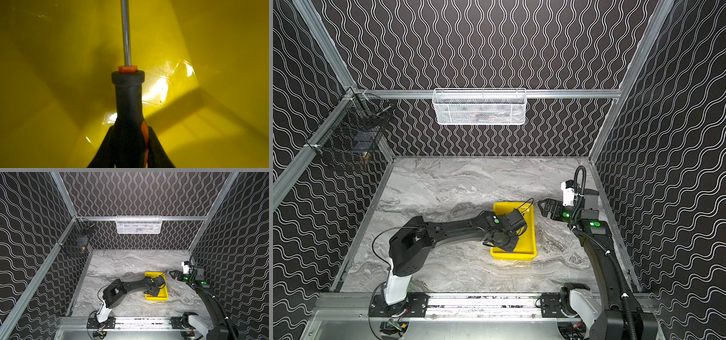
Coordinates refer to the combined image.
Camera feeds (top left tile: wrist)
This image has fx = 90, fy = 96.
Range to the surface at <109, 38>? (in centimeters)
10.5cm
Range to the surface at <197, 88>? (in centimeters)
12.5cm
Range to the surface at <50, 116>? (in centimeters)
9.4cm
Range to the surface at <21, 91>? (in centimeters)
8.0cm
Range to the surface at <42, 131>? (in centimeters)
8.2cm
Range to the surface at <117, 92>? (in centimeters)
6.8cm
